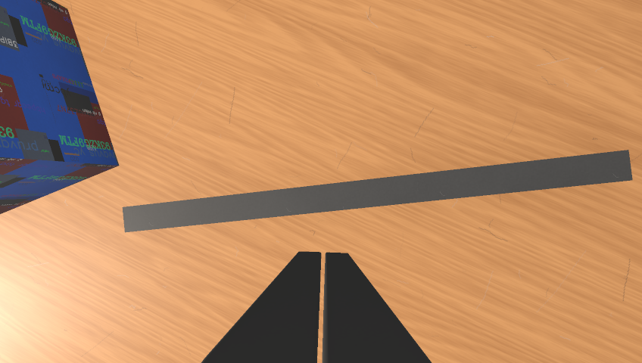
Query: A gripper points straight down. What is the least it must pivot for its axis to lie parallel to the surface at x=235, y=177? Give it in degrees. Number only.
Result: 90
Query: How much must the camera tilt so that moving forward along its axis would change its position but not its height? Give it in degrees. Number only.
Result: 80
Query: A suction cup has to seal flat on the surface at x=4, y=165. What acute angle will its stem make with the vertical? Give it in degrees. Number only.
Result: 90
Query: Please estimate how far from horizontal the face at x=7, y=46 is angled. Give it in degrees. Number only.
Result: 90
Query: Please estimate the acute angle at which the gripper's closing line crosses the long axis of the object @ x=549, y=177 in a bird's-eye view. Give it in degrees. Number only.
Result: 8
